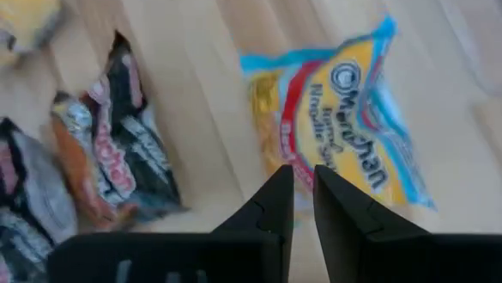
fingers to the fire-noodle packet @ (329,123) forward along the approach axis (cm) = 8
the beef packet @ (111,150) camera range (cm) = 20
the fire-noodle packet @ (329,123) left-right relation to gripper = right
lateral correction for the beef packet @ (111,150) (cm; positive means left) = +13
